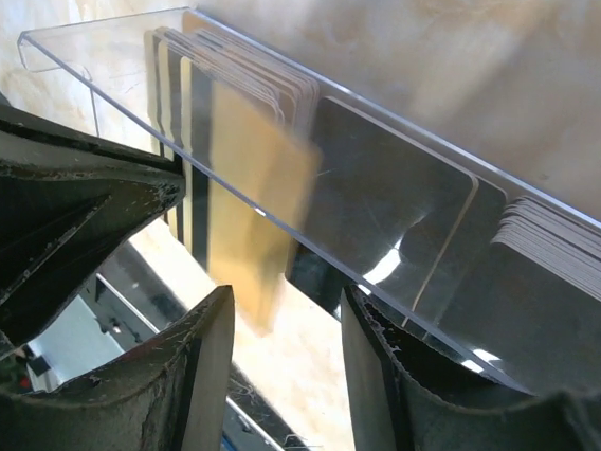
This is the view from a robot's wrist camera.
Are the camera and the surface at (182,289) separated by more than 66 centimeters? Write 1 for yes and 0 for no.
0
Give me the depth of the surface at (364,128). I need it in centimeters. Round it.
The depth is 14 centimeters.
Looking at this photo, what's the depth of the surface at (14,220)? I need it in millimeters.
122 millimeters.
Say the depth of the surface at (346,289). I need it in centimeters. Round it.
Maybe 14 centimeters.
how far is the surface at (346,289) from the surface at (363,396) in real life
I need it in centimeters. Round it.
Somewhere around 4 centimeters.
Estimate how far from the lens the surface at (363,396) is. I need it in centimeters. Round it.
10 centimeters or so.
